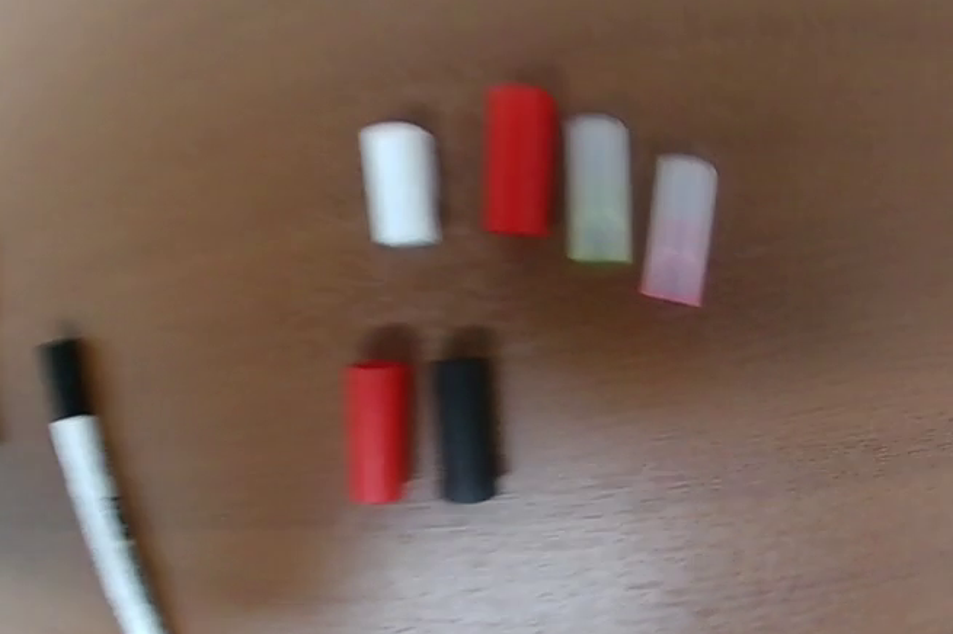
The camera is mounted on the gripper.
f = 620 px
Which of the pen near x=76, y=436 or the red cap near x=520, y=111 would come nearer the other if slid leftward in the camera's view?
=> the red cap
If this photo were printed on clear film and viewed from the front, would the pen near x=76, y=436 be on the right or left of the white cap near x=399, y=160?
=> left
